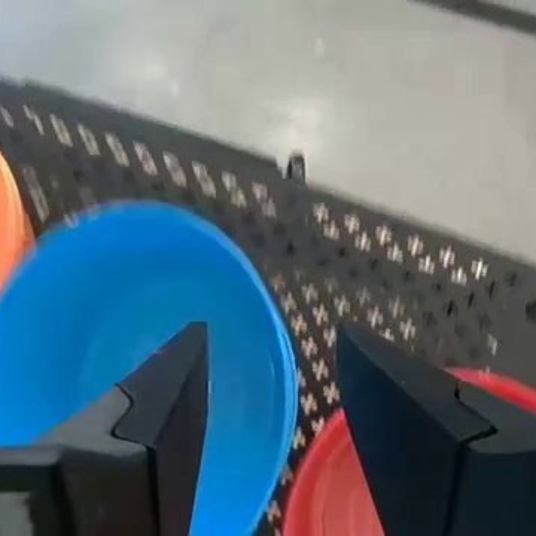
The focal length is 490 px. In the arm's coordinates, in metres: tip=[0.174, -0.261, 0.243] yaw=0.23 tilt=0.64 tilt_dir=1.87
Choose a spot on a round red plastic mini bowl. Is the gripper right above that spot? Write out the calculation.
Round red plastic mini bowl: at (331, 508)
Going straight down, the gripper lands at: (276, 370)
Offset right in the image ≈ 0.021 m
Offset up in the image ≈ -0.050 m
Image right, in the arm's axes = (cos(yaw), sin(yaw)) = (cos(0.23), sin(0.23)) = (0.974, 0.228)
Image up, in the arm's axes = (-sin(yaw), cos(yaw)) = (-0.228, 0.974)
Move = offset right × image right + offset up × image up = 0.021 × (0.974, 0.228) + (-0.050) × (-0.228, 0.974) = (0.032, -0.044) m
Target = tip + move = (0.174, -0.261) + (0.032, -0.044) = (0.206, -0.305) m
Length of the move = √(0.032² + (-0.044)²) = 0.054 m
Lined up (within 0.02 m)? 0.054 ≥ 0.02, so no
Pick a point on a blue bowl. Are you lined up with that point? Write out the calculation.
Blue bowl: at (139, 273)
Going straight down, the gripper lands at: (276, 370)
Offset right in the image ≈ -0.053 m
Offset up in the image ≈ 0.039 m
Image right, in the arm's axes = (cos(yaw), sin(yaw)) = (cos(0.23), sin(0.23)) = (0.974, 0.228)
Image up, in the arm's axes = (-sin(yaw), cos(yaw)) = (-0.228, 0.974)
Move = offset right × image right + offset up × image up = -0.053 × (0.974, 0.228) + 0.039 × (-0.228, 0.974) = (-0.061, 0.026) m
Target = tip + move = (0.174, -0.261) + (-0.061, 0.026) = (0.113, -0.235) m
Length of the move = √((-0.061)² + 0.026²) = 0.066 m
Lined up (within 0.02 m)? 0.066 ≥ 0.02, so no
